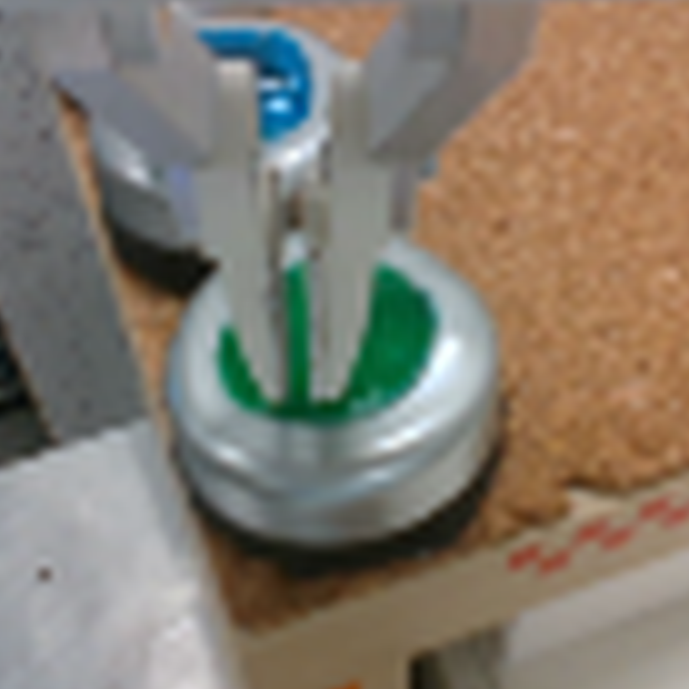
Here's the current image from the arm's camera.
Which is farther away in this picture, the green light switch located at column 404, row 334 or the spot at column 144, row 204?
The spot at column 144, row 204
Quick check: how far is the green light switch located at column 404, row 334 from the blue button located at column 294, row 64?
8.6 centimetres
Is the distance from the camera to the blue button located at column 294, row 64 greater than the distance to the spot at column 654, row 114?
No
